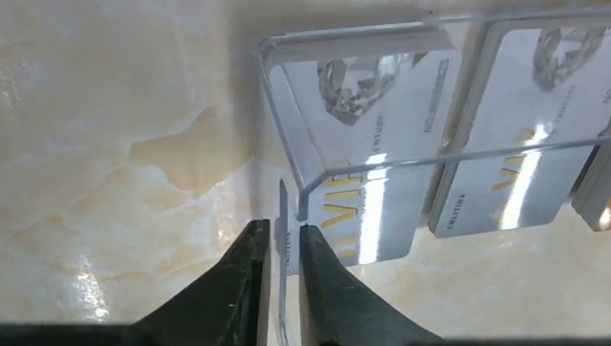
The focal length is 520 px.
Relative to the spot at pixel (x=218, y=228), how far back does the spot at pixel (x=277, y=318) sit (mm)? 46 mm.
Relative to the spot at pixel (x=36, y=6), how far back does the spot at pixel (x=230, y=119) sit (mm)? 36 mm.
Which is the far one, the spot at pixel (x=440, y=314) or the spot at pixel (x=219, y=283)? The spot at pixel (x=440, y=314).
